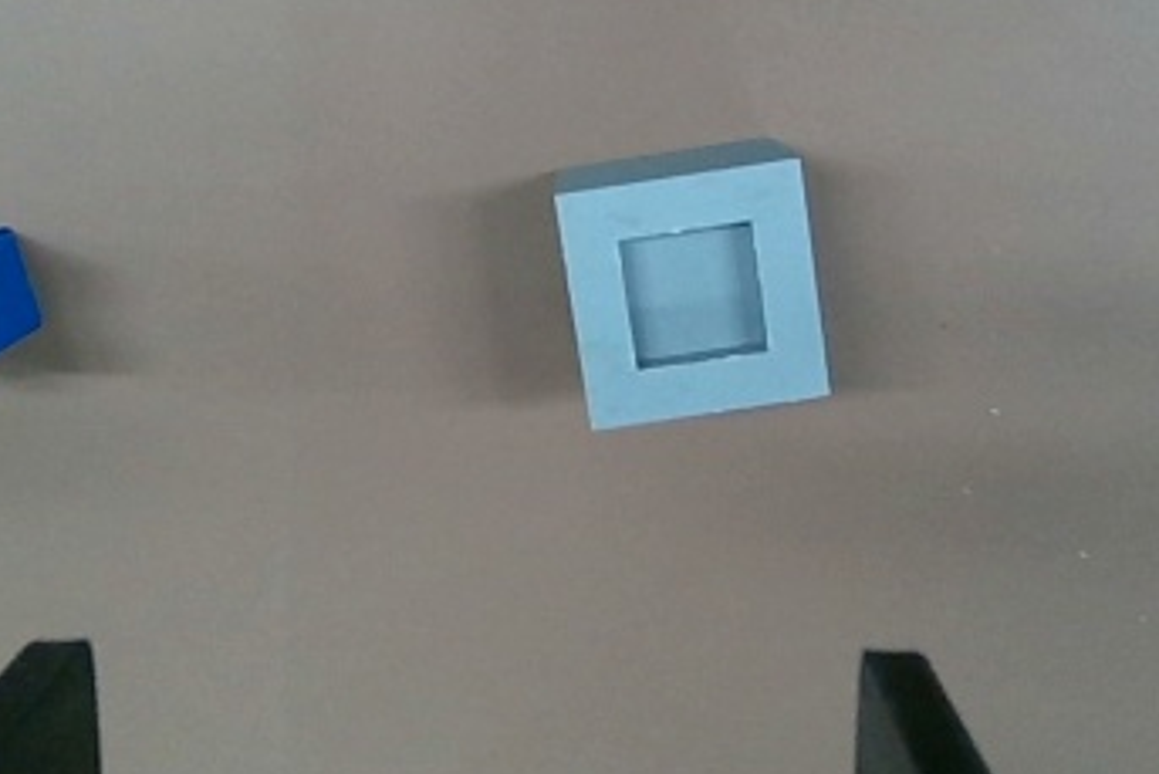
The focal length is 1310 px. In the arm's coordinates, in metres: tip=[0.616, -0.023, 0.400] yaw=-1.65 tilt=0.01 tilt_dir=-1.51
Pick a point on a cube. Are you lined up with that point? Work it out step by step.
Cube: pixel (684, 248)
Spot straight below the gripper: (553, 234)
Offset right in the picture ~ 0.048 m
Offset up in the picture ~ -0.007 m
Picture right, in the arm's axes = (cos(yaw), sin(yaw)) = (cos(-1.65), sin(-1.65)) = (-0.079, -0.997)
Picture up, in the arm's axes = (-sin(yaw), cos(yaw)) = (0.997, -0.079)
Move = offset right * picture right + offset up * picture up = 0.048 * (-0.079, -0.997) + (-0.007) * (0.997, -0.079) = (-0.011, -0.047) m
Target = tip + move = (0.616, -0.023) + (-0.011, -0.047) = (0.605, -0.070) m
Length of the move = sqrt((-0.011)**2 + (-0.047)**2) = 0.048 m
Lined up (within 0.02 m)? 0.048 >= 0.02, so no
